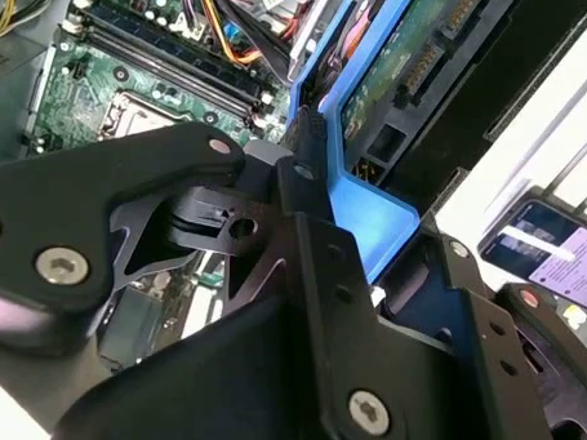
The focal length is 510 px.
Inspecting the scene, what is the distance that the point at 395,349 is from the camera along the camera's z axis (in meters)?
0.085

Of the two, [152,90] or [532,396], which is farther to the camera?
[152,90]

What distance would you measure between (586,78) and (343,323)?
411 millimetres

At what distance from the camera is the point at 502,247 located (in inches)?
18.54

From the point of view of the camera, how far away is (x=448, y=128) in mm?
118

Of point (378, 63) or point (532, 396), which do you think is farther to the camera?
point (378, 63)

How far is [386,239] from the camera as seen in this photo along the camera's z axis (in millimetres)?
127

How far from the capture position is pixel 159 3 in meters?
0.354

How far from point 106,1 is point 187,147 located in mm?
316

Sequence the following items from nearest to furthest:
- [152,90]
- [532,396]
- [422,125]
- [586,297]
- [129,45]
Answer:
1. [532,396]
2. [422,125]
3. [129,45]
4. [152,90]
5. [586,297]

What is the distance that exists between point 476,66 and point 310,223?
5.3 centimetres

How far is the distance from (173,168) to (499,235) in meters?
0.426

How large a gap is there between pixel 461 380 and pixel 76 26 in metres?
0.366

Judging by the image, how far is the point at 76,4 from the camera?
0.349m

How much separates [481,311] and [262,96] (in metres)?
0.307

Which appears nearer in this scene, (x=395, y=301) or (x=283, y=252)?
(x=283, y=252)

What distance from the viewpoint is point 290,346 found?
77mm

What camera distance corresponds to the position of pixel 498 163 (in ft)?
1.439

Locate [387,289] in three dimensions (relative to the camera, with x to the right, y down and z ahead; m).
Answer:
(0.024, 0.017, 0.128)

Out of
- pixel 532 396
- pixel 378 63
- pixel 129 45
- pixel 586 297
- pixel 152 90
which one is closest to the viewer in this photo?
pixel 532 396

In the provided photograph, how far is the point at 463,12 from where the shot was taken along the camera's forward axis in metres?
0.106

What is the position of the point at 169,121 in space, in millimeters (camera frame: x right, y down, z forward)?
(-99, -79, 410)

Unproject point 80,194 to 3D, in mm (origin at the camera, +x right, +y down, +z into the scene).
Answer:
(-33, -4, 80)
